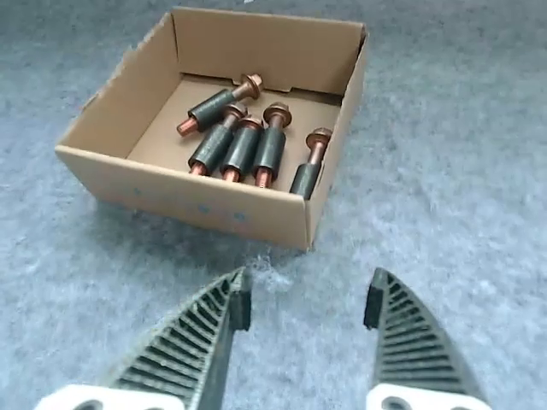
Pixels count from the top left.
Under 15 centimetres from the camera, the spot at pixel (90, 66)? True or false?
False.
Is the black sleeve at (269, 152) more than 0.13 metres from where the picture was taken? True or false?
True.
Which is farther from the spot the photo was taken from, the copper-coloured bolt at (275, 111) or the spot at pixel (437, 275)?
The copper-coloured bolt at (275, 111).
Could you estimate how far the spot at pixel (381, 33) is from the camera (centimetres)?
34.1 centimetres.
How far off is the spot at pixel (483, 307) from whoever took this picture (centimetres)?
19.9 centimetres.
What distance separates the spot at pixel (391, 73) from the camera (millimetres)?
310 millimetres.
